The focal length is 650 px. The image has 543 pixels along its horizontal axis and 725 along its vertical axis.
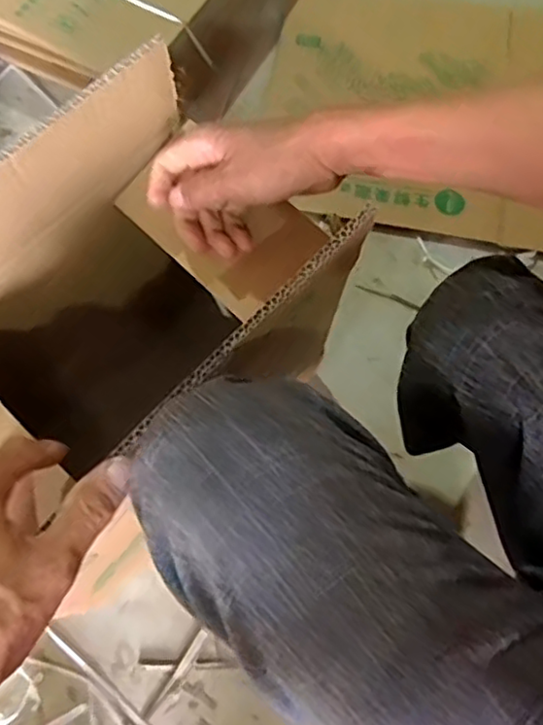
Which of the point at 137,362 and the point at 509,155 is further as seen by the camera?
the point at 137,362

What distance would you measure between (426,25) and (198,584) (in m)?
0.959

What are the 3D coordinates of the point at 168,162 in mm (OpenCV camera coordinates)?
(-76, -147, 465)

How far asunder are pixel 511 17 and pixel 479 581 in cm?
95.2

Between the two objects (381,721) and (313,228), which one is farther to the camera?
(313,228)

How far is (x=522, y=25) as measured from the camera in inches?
38.51

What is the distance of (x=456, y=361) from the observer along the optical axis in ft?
1.388

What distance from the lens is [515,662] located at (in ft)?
1.060

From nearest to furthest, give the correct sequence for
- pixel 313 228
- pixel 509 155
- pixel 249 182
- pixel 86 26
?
pixel 509 155 < pixel 249 182 < pixel 313 228 < pixel 86 26

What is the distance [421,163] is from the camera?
40.2cm

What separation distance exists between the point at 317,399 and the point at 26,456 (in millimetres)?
160

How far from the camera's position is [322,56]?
0.956 meters

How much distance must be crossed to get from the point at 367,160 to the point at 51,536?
11.34 inches

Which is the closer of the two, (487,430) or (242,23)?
(487,430)

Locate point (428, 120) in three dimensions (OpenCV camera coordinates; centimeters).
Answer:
(9.3, -14.3, 37.4)

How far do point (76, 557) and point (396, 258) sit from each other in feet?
2.122

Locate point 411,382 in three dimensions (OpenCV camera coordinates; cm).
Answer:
(10.0, 1.3, 47.4)

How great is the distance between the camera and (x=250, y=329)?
375 millimetres

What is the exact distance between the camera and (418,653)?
0.301 metres

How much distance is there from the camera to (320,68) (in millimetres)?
955

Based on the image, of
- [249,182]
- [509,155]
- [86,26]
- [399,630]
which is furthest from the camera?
[86,26]

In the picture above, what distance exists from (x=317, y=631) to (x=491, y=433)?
0.632ft

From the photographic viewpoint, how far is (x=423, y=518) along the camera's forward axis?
0.346 meters
